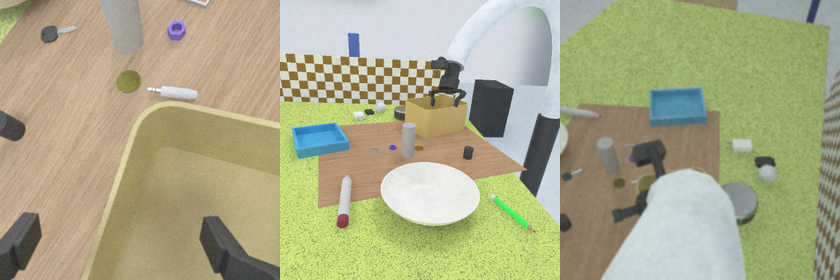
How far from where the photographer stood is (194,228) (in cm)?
17.4

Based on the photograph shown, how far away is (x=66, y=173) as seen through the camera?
204 mm

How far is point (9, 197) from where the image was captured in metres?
0.203

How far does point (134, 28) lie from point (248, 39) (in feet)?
0.364

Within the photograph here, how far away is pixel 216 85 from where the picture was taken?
0.212 m

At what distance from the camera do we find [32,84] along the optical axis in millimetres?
239

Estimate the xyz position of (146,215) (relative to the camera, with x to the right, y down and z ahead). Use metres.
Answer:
(0.005, 0.066, 0.181)

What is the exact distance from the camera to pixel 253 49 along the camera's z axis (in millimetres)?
219

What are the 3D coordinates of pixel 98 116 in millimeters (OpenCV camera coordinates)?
(-44, -23, 218)

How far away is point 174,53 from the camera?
0.749ft

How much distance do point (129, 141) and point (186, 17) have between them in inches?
7.38

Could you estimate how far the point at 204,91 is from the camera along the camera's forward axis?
0.696ft

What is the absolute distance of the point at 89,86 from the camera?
22.9cm

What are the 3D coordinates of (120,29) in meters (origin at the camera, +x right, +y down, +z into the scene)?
(-0.019, -0.099, 0.202)
